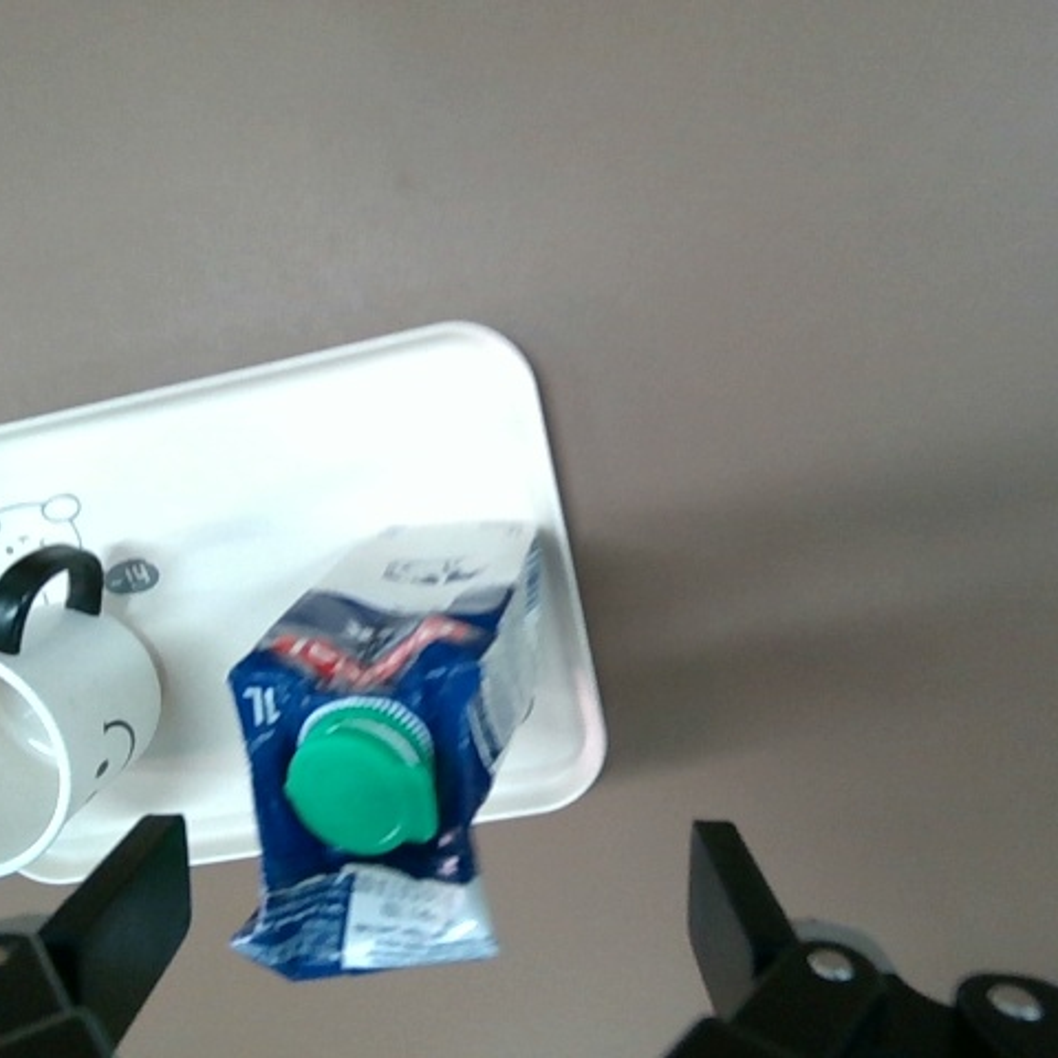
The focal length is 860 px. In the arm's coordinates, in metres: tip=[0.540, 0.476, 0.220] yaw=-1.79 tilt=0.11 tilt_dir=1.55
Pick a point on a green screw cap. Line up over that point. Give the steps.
Green screw cap: pixel (360, 776)
Where the gripper would land: (475, 756)
Gap right in the picture ≈ -0.024 m
Gap up in the picture ≈ 0.001 m
Picture right, in the arm's axes = (cos(yaw), sin(yaw)) = (cos(-1.79), sin(-1.79)) = (-0.217, -0.976)
Picture up, in the arm's axes = (-sin(yaw), cos(yaw)) = (0.976, -0.217)
Move = gap right * picture right + gap up * picture up = -0.024 * (-0.217, -0.976) + 0.001 * (0.976, -0.217) = (0.006, 0.023) m
Target = tip + move = (0.540, 0.476) + (0.006, 0.023) = (0.546, 0.499) m
Length of the move = sqrt(0.006^2 + 0.023^2) = 0.024 m
Lined up before the move (within 0.02 m)? 0.024 >= 0.02, so no
